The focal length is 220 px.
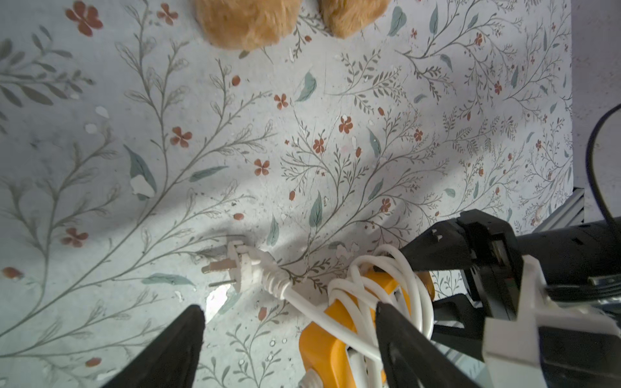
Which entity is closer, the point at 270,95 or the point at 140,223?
the point at 140,223

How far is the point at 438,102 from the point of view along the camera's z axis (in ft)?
0.851

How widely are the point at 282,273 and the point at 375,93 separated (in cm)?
18.2

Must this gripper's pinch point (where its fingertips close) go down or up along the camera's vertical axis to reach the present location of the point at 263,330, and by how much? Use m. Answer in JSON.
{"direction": "down", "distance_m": 0.063}

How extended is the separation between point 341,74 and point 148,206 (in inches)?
7.32

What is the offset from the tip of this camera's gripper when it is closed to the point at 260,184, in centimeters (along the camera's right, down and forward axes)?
(-2.9, -5.6, 8.2)

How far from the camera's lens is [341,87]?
20.0cm

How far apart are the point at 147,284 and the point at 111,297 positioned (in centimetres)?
2.0

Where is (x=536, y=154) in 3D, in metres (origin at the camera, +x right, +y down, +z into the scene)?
(0.421, -0.061, 0.379)

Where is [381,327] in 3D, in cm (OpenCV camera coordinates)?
(3.9, 5.7, 9.7)

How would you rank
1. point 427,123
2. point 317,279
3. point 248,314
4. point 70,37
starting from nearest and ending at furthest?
point 70,37 → point 248,314 → point 317,279 → point 427,123

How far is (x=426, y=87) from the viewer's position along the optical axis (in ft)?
0.812

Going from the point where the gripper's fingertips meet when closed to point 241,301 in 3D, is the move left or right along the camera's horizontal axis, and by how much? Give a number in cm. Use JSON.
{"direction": "left", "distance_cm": 4.5}

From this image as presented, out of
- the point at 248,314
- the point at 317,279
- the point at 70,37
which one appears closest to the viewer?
the point at 70,37

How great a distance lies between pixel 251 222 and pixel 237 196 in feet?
0.076

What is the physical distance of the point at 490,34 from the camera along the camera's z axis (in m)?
0.289

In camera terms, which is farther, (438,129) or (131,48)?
(438,129)

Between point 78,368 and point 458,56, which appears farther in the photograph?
point 458,56

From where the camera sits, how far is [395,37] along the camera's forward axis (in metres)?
0.221

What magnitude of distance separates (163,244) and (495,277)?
238 mm

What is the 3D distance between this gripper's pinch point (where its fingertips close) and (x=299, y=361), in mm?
152

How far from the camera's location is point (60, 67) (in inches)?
4.88

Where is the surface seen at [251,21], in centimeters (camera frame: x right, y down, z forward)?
(-2.5, -9.2, 12.6)

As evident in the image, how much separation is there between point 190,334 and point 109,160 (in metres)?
0.120

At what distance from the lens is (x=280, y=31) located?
14.0 cm

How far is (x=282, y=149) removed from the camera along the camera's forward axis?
182 mm

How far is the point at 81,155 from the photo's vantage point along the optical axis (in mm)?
131
